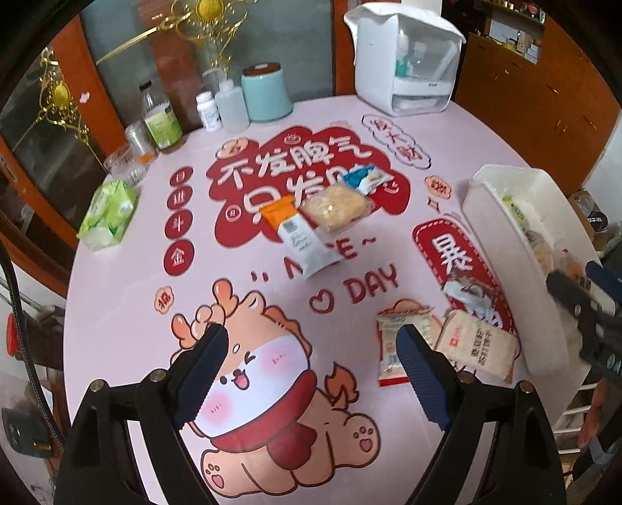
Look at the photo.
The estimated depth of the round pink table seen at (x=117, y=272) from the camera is 303 millimetres.
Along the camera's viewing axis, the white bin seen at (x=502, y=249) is 240 millimetres out.
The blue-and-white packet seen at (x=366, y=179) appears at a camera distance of 331 millimetres.
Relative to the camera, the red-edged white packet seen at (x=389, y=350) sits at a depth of 229 millimetres.
